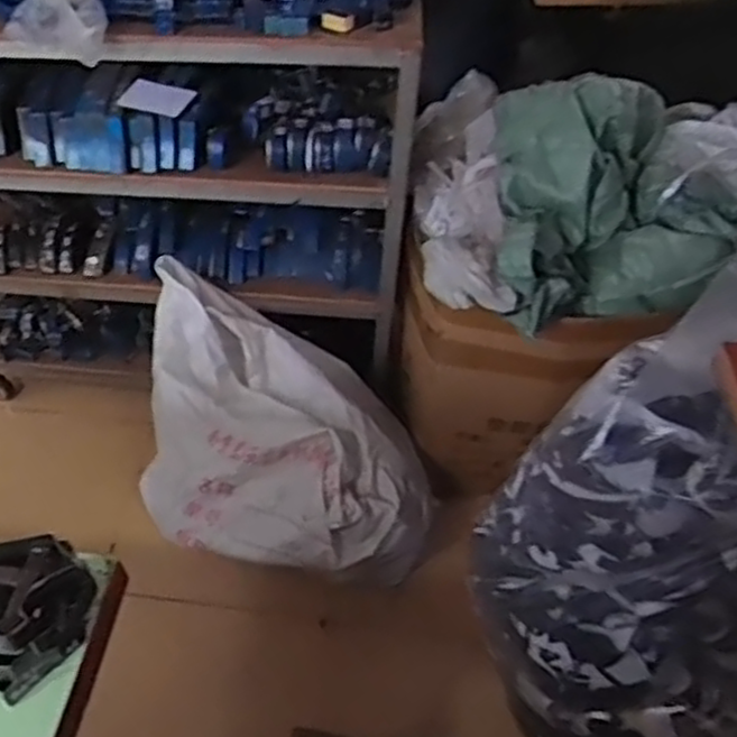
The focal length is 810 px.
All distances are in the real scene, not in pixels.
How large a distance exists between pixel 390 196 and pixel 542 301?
0.38 m

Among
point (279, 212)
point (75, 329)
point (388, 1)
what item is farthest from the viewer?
point (75, 329)

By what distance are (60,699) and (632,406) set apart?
29.12 inches

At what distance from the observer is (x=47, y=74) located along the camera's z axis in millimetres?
1607

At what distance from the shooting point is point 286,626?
164.5 cm

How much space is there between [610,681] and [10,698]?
0.84m

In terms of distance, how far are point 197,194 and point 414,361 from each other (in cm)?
59.2

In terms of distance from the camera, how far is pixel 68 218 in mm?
1843

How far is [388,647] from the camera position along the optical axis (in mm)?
1681

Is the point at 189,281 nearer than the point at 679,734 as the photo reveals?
No

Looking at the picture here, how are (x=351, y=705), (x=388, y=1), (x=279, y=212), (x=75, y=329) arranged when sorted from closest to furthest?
(x=388, y=1), (x=351, y=705), (x=279, y=212), (x=75, y=329)

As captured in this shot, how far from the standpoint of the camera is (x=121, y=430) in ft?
6.61

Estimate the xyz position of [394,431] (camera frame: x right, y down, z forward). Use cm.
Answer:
(5.2, 14.4, 190.4)

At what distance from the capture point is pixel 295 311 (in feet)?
6.13

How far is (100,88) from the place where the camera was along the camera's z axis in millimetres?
1579

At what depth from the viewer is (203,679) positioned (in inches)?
59.15

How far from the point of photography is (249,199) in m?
1.69

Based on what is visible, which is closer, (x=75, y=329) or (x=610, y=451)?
(x=610, y=451)

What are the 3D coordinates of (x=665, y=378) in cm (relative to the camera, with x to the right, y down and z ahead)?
(36.8, 1.1, 108.3)

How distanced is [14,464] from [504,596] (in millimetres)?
1295

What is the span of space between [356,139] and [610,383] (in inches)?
28.49

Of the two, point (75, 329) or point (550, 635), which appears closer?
point (550, 635)

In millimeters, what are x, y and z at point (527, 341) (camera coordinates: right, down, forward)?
(278, -50, 1506)
